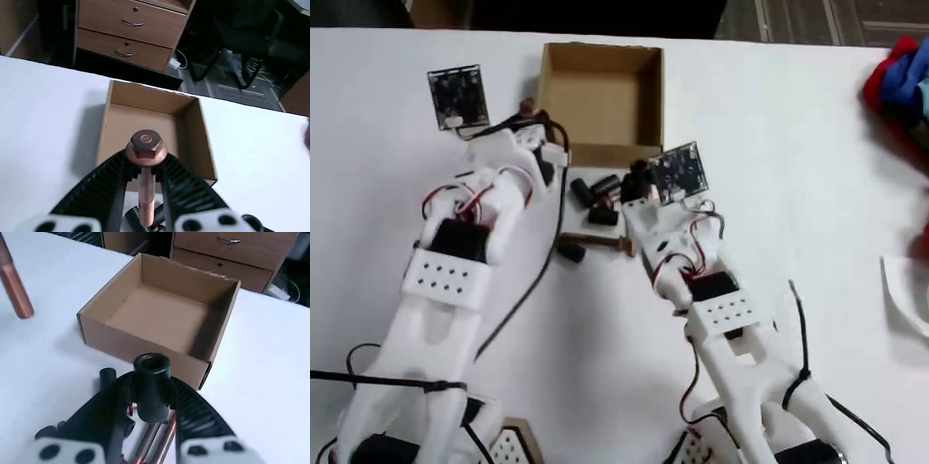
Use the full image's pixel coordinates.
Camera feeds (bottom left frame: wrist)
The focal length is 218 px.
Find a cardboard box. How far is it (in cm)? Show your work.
Pixel: (136, 345)
Edges: (102, 288), (222, 337)
Span in pixels = sqrt((222 - 102)^2 + (337 - 288)^2) = 130 px
Actual span ≈ 15.7 cm
Distance from the camera = focal length * actual span / span in pixels = 218 * 15.7 / 130 = 26.3 cm
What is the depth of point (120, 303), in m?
0.33
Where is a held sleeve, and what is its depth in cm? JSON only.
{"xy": [151, 401], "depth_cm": 12.7}
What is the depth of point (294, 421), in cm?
23.4
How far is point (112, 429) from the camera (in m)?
0.09
